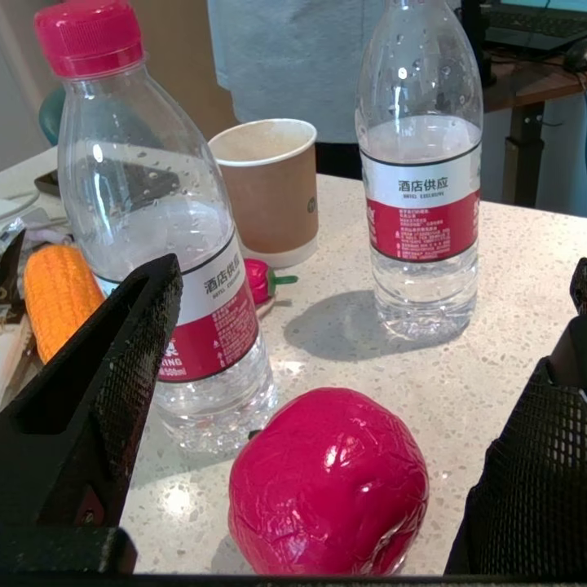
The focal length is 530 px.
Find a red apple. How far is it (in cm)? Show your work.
Pixel: (329, 481)
Edge pixels: (229, 481), (428, 481)
Apparent span = 428 − 229 = 199 px
True span ≈ 7.6 cm
Depth = focal length × true span / apparent span = 530 × 7.6 / 199 = 20.2 cm
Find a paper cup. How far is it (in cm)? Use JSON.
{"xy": [268, 191], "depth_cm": 36.9}
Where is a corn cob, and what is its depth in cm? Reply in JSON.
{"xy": [57, 297], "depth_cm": 33.7}
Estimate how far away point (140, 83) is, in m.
0.18
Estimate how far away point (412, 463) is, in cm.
20.0
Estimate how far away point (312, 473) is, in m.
0.19
